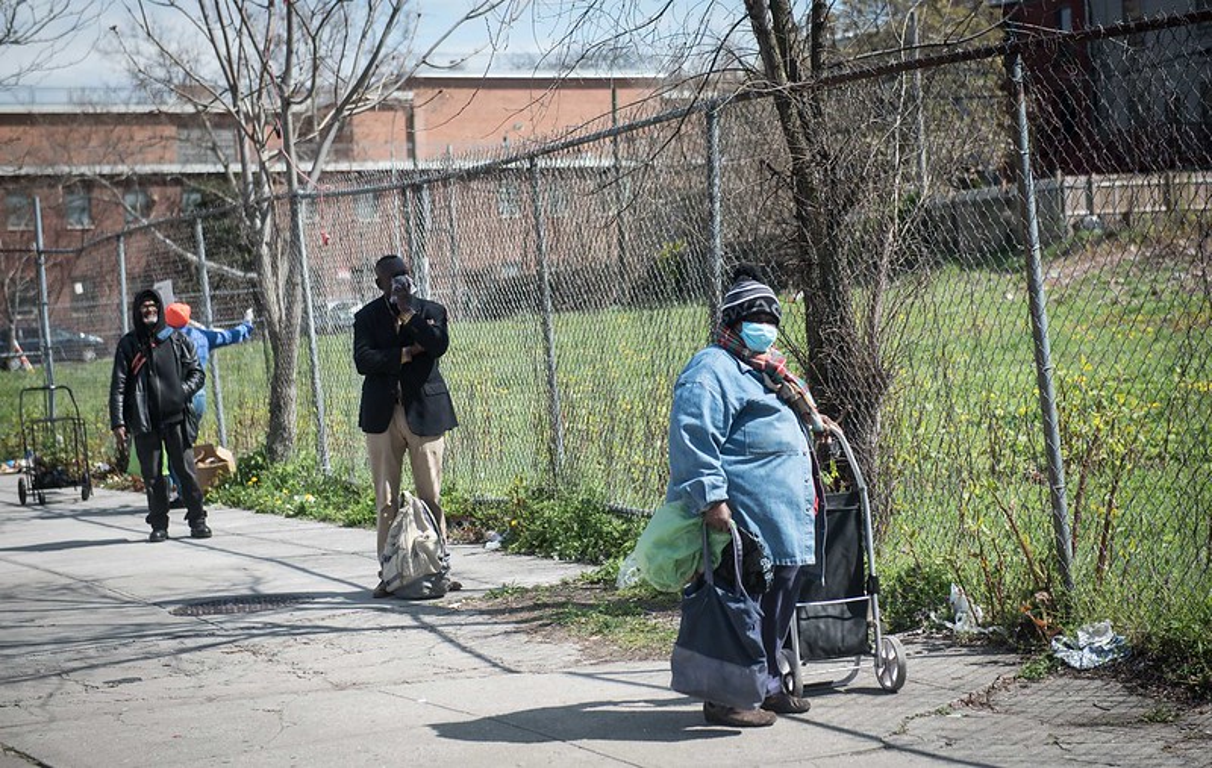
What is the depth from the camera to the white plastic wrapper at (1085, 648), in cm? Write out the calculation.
Opposite edges: (1056, 659), (1121, 635)
Actual span across the line of sight ~ 28.9 cm
Apparent span = sqrt((1121 - 1056)**2 + (659 - 635)**2) = 69 px
Focal length ~ 1440 px
Distance = focal length * actual span / apparent span = 1440 * 28.9 / 69 = 603.1 cm
